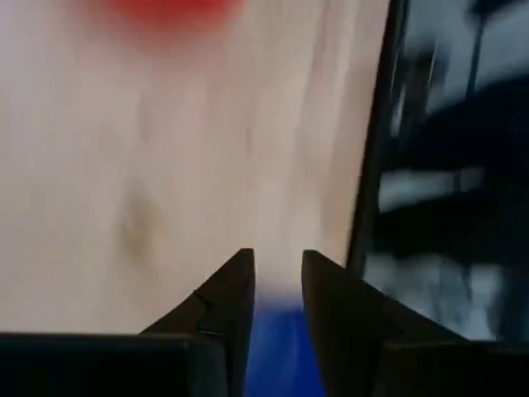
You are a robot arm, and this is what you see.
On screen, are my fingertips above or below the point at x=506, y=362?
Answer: above
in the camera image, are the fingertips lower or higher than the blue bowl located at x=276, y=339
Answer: higher
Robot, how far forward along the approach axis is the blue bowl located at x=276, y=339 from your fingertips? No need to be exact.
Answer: 18cm
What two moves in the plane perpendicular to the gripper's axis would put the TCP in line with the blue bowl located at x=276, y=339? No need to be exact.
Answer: right 2cm and down 18cm
